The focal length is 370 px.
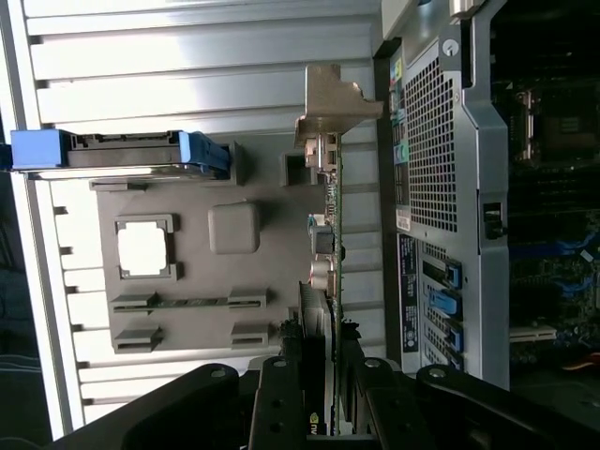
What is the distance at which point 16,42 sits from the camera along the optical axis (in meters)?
0.342

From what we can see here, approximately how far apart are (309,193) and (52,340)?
0.302 m

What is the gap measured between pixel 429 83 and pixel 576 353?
30.7 cm

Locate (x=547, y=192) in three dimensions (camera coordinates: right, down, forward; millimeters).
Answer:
(234, -35, 345)

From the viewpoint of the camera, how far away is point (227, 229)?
0.218 meters

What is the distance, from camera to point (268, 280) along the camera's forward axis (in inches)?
14.34

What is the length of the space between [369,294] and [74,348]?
30.8 cm

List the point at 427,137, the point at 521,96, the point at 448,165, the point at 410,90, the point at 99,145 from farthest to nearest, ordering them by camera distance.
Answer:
the point at 521,96 → the point at 410,90 → the point at 427,137 → the point at 448,165 → the point at 99,145

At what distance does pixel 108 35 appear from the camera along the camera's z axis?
1.125 ft

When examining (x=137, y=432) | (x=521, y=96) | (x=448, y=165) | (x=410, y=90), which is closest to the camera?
(x=137, y=432)

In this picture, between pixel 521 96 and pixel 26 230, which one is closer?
pixel 521 96

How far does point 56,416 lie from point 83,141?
0.335 metres

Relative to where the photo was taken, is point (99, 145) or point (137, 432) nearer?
point (137, 432)

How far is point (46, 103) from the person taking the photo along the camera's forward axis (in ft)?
1.146

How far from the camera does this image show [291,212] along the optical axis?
358 mm

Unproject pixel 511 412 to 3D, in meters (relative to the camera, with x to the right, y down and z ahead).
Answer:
(0.048, 0.041, 0.082)

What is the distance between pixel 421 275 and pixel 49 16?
425mm

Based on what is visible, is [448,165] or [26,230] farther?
[26,230]

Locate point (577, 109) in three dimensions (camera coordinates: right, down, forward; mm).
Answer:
(257, -111, 337)

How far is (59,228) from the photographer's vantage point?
1.182 feet

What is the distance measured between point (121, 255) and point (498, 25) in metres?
0.399

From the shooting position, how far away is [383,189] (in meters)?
0.345

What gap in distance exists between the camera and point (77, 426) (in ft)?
1.266
